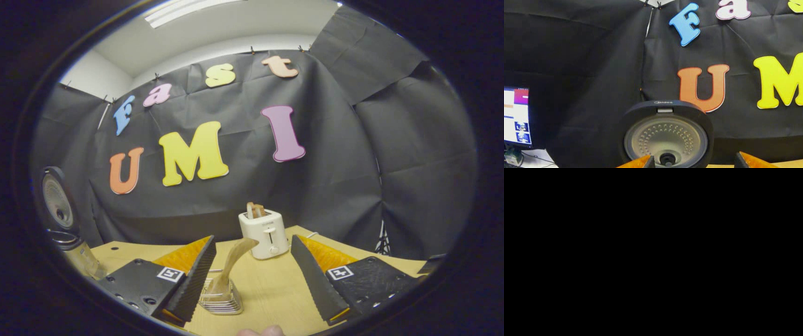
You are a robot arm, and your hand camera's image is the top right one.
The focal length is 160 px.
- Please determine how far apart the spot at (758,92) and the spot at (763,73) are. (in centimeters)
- Estimated: 10.7 cm.
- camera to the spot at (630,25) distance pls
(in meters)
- It's roughly 1.081 m from the lens.
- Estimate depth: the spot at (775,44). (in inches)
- That's 22.3 in.
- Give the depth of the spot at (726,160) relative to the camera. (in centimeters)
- Close to 67.5 cm.
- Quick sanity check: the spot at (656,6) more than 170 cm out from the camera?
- Nope.
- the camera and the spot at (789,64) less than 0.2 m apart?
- Nope.
